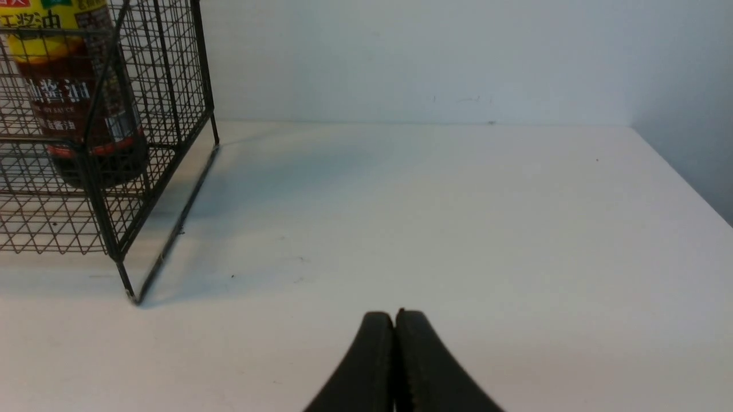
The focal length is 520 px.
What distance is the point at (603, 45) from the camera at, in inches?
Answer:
about 21.0 inches
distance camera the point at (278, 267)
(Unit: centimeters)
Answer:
about 38.4 centimeters
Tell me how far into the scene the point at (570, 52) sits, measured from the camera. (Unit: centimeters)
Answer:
about 53.8 centimeters
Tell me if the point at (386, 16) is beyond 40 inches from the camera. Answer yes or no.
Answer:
no
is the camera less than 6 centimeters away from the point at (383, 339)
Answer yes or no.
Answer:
no
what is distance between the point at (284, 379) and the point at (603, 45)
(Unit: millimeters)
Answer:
about 456 millimeters
